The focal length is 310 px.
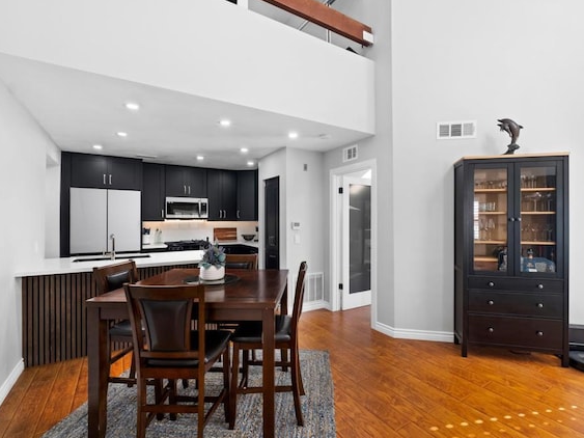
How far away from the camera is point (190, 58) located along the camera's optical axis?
2631mm

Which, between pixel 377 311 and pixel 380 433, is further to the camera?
pixel 377 311

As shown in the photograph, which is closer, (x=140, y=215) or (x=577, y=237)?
(x=577, y=237)

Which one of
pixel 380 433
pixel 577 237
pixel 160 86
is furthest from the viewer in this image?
pixel 577 237

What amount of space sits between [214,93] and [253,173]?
12.5 feet

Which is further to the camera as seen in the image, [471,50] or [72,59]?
[471,50]

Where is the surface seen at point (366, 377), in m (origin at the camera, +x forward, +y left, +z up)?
(2.67, -0.65, -1.37)

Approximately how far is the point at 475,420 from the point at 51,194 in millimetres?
5734

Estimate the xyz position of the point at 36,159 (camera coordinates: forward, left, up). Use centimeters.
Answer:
(337, 268, 63)

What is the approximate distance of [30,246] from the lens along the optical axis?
3.24m

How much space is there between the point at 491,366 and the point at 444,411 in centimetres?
101

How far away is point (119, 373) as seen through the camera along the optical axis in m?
2.89

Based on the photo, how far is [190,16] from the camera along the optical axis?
260 cm

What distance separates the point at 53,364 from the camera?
3.02 meters

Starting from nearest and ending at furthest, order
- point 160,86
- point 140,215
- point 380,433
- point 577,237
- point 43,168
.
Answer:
point 380,433
point 160,86
point 577,237
point 43,168
point 140,215

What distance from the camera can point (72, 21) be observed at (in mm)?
2202

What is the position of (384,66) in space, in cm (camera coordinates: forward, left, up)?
(370, -112, 183)

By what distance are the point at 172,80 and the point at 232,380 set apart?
7.60 feet

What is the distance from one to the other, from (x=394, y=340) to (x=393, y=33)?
3559 mm

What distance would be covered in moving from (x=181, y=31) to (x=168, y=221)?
4289 mm

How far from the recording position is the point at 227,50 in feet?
9.14

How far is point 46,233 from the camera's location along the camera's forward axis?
466cm

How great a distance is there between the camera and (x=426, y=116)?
349cm
